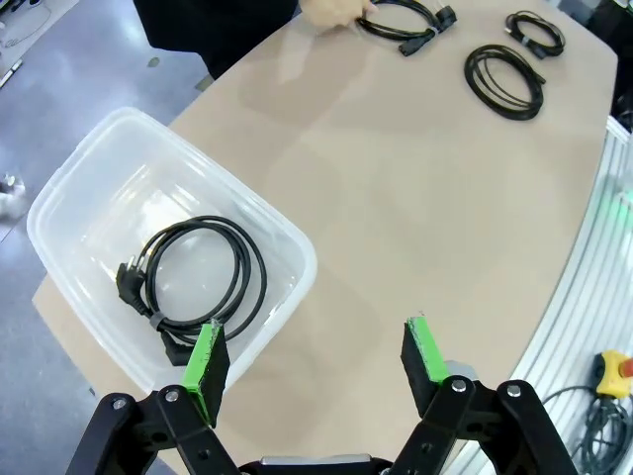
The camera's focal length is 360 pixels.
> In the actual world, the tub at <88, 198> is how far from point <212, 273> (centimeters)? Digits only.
20.7
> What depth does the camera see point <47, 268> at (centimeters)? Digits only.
32.2
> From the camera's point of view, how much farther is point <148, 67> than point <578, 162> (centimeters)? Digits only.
125.0
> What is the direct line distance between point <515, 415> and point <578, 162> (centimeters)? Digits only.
57.5
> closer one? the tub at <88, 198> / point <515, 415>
point <515, 415>
